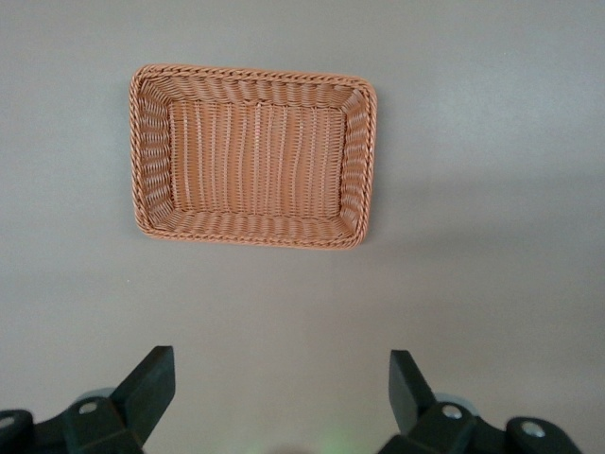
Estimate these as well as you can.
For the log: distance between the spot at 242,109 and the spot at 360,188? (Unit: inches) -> 8.7
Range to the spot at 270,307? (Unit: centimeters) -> 63.1
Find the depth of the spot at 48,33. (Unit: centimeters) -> 54.4
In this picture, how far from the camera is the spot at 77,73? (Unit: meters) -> 0.556
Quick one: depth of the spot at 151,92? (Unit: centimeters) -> 53.0
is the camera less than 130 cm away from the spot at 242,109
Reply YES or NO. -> YES
